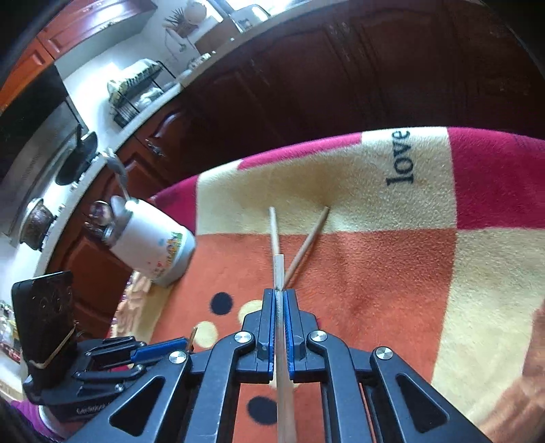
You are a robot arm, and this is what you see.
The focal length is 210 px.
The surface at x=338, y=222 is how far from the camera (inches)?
7.2 in
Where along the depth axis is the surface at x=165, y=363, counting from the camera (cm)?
5.9 cm
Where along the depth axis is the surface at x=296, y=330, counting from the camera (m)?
0.083 m
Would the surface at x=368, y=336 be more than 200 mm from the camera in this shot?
no
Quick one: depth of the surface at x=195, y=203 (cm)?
32.3 cm
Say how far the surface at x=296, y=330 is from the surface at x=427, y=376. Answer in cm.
10.1 cm
